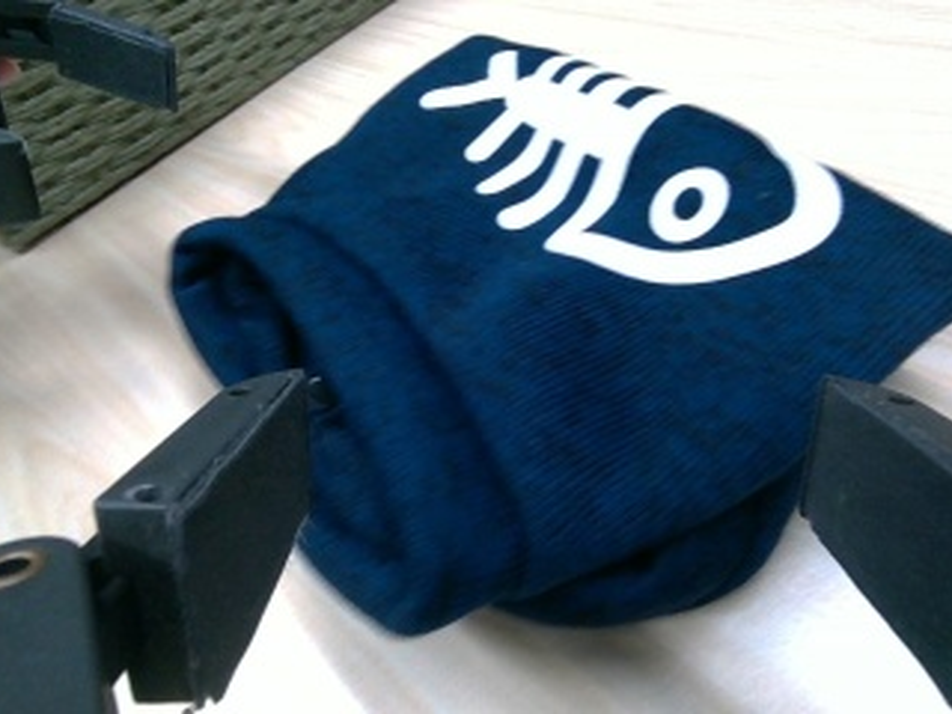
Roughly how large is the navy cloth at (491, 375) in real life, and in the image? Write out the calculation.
True span ≈ 15.3 cm
Endpoints: (325, 575), (710, 114)
Span in pixels = sqrt((710 - 325)^2 + (575 - 114)^2) = 601 px
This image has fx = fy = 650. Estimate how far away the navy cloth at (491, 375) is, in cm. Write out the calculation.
Distance from the camera = focal length * true span / span in pixels = 650 * 15.3 / 601 = 16.5 cm
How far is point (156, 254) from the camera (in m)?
0.30
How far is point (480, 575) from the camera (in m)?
0.12
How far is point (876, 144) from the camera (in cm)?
23.6
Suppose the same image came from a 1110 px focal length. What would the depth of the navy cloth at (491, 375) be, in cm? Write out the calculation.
Distance from the camera = focal length * true span / span in pixels = 1110 * 15.3 / 601 = 28.3 cm
